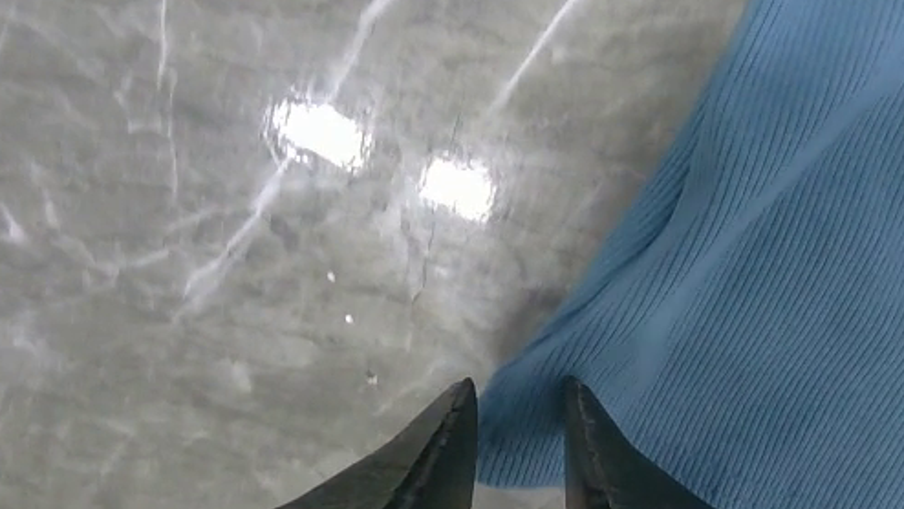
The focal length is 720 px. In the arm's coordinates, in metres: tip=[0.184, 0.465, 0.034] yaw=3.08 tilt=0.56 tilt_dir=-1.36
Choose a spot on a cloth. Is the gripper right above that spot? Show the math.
Cloth: pixel (844, 315)
Where the gripper would land: (525, 386)
Error right in the image: about 0.064 m
Error up in the image: about 0.018 m
Image right, in the arm's axes = (cos(yaw), sin(yaw)) = (cos(3.08), sin(3.08)) = (-0.998, 0.062)
Image up, in the arm's axes = (-sin(yaw), cos(yaw)) = (-0.062, -0.998)
Move = error right * image right + error up * image up = 0.064 * (-0.998, 0.062) + 0.018 * (-0.062, -0.998) = (-0.065, -0.014) m
New position = tip + move = (0.184, 0.465) + (-0.065, -0.014) = (0.119, 0.451) m
Length of the move = sqrt((-0.065)^2 + (-0.014)^2) = 0.066 m
Lined up (within 0.02 m)? 0.066 >= 0.02, so no
